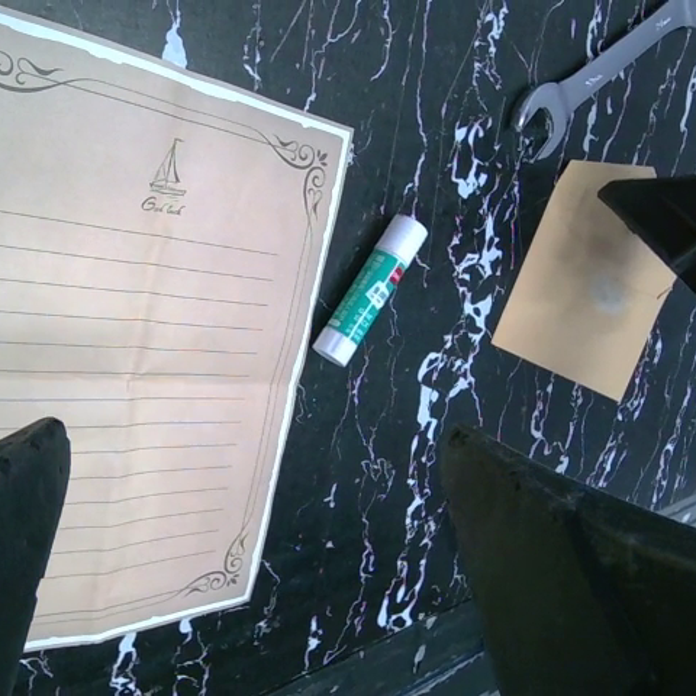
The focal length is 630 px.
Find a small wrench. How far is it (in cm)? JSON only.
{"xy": [553, 97], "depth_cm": 36.2}
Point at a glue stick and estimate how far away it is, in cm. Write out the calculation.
Location: (366, 297)
Edges: (326, 359), (414, 221)
Apparent size = √((414 − 326)² + (359 − 221)²) = 164 px
True size ≈ 8.3 cm
Distance = focal length × true size ÷ apparent size = 630 × 8.3 ÷ 164 = 31.9 cm
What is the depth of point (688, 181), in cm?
36.7
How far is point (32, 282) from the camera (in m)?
0.235
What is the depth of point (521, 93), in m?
0.358
